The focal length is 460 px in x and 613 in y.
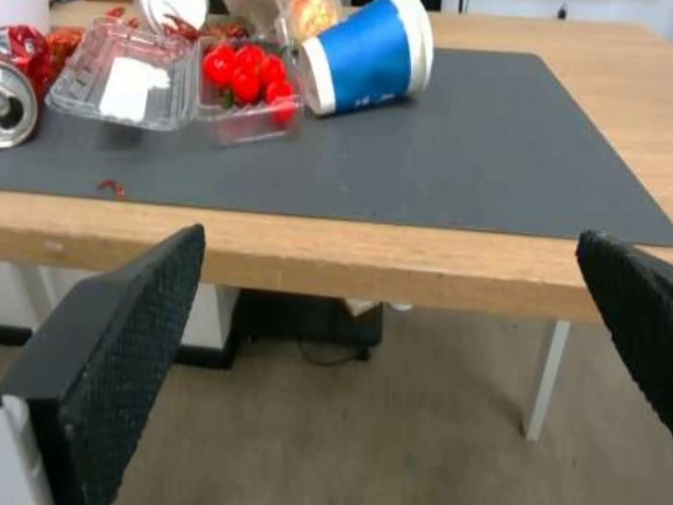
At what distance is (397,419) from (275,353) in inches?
14.59

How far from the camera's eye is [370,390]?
1206mm

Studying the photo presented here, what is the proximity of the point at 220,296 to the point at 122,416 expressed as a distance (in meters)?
1.15

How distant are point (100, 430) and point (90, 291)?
0.02 metres

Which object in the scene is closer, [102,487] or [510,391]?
[102,487]

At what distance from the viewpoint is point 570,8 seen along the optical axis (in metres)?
2.64

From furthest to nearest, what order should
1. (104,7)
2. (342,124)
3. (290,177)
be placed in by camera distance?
(104,7) > (342,124) > (290,177)

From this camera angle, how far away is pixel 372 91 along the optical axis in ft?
1.43

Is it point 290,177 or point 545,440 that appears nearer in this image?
point 290,177

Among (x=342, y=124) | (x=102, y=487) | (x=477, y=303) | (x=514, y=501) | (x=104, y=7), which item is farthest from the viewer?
(x=514, y=501)

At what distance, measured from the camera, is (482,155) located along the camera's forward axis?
37.9 centimetres

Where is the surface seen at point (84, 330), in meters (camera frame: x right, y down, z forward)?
(-0.042, 0.010, 0.077)

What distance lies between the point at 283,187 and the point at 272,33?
32.8 centimetres

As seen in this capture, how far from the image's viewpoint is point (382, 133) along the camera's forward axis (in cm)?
41.2

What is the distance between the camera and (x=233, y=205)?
32.2cm

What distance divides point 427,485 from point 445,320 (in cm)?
46.4

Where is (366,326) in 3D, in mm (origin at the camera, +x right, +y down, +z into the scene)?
(83, 151, 1263)

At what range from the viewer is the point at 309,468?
1051 mm

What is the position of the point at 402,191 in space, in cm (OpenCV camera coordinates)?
(4.9, -3.4, 33.5)

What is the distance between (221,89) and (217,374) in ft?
2.92

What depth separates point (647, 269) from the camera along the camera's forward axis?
0.309ft

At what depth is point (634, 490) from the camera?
1012 mm

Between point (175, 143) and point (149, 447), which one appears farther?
point (149, 447)
